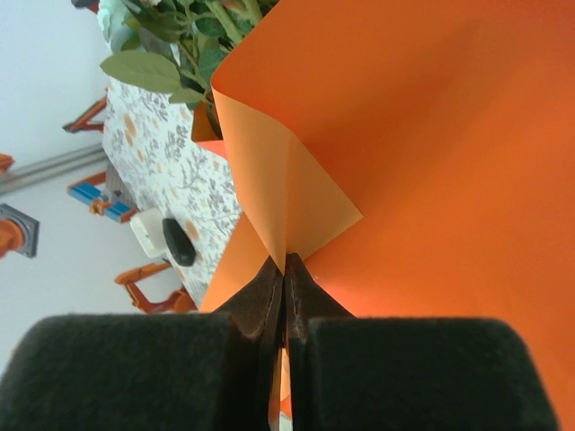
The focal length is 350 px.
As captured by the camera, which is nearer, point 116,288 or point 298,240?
point 298,240

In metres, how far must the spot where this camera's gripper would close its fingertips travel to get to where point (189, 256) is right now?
0.499

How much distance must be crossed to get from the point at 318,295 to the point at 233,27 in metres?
0.194

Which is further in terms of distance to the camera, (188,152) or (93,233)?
(93,233)

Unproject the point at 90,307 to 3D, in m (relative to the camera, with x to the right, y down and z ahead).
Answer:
(-0.423, 0.199, 0.745)

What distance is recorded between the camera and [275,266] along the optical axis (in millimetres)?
124

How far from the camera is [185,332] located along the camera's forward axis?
0.034 meters

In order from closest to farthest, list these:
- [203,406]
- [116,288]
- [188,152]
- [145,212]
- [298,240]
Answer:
[203,406] → [298,240] → [188,152] → [145,212] → [116,288]

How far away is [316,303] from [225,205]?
380mm

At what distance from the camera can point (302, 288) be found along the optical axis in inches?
3.94

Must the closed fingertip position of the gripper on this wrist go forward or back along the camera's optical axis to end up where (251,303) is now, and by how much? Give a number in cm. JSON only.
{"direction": "back", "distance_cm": 6.1}

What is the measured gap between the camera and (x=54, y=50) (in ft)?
1.605

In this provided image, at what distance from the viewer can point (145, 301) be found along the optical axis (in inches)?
31.49

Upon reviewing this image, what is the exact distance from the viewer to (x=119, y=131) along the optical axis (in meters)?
0.639

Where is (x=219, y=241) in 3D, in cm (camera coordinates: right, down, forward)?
(-10.3, 4.0, 52.1)

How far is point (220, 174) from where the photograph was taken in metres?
0.429

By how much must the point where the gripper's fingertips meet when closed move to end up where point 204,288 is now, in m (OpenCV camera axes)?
(-0.162, 0.125, 0.531)

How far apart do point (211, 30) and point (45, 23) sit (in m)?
0.328

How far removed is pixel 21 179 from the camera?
727 mm

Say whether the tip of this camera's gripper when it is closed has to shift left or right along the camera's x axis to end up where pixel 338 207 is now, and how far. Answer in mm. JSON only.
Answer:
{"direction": "right", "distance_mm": 21}

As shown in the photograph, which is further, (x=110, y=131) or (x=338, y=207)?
(x=110, y=131)

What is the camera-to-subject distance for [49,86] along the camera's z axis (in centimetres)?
55.2

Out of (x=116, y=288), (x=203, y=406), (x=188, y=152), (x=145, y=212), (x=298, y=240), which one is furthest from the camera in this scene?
(x=116, y=288)

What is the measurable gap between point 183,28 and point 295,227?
0.715 feet

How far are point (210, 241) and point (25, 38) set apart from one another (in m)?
0.356

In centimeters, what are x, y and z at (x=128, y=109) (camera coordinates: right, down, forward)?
(-25.5, -16.6, 55.9)

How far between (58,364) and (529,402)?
42mm
